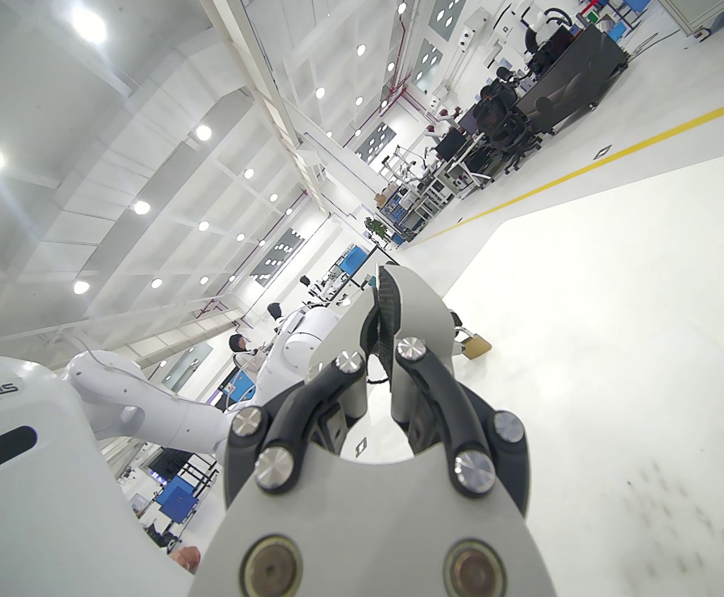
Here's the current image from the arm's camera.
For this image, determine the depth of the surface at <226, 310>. Around 639.5 centimeters.
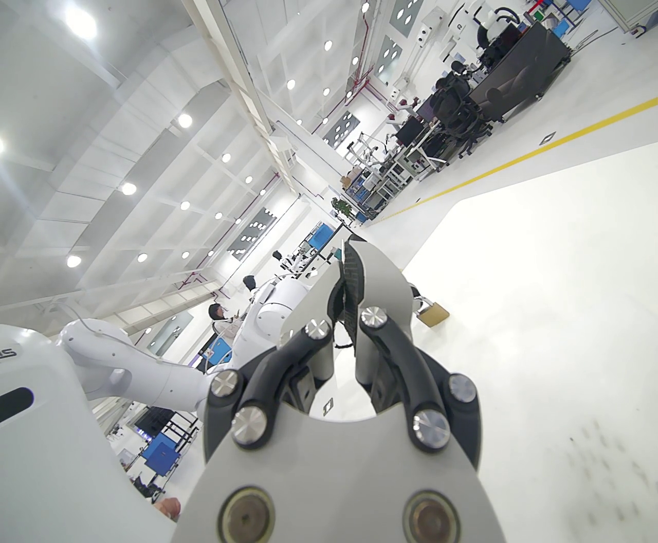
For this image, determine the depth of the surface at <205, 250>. Around 635.1 centimeters.
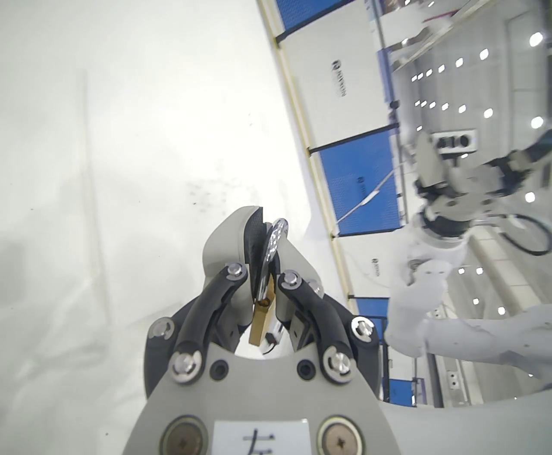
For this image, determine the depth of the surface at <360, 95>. Around 239.7 centimeters.
